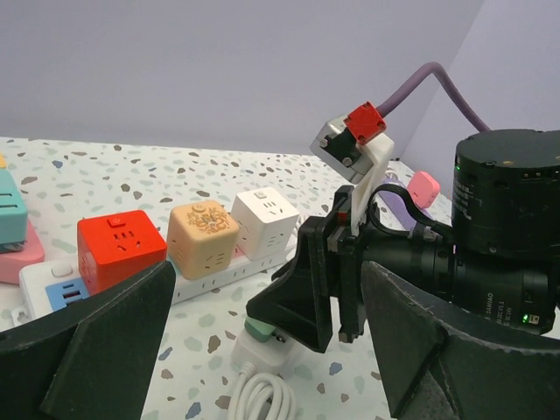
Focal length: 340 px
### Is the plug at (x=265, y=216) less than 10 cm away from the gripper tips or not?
No

